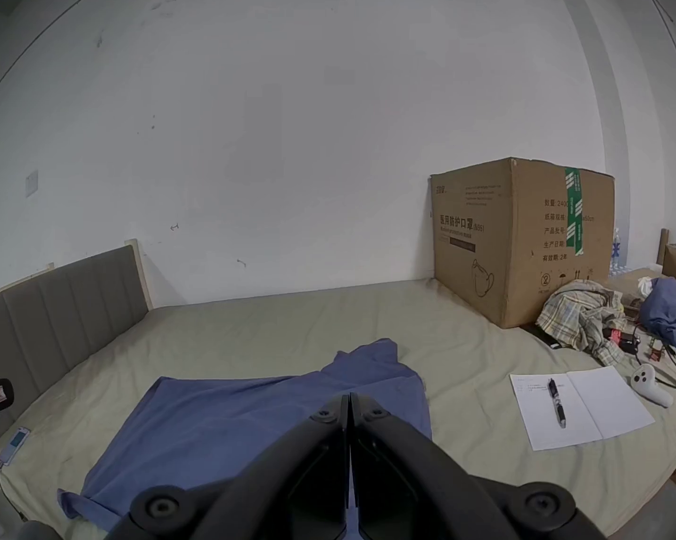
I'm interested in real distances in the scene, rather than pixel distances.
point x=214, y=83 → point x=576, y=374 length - 1.719 m
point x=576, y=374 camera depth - 0.408 m
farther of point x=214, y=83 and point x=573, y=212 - point x=214, y=83
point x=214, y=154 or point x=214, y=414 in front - point x=214, y=414
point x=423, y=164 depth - 1.143 m
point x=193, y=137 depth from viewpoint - 1.074 m
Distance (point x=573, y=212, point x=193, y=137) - 1.561 m
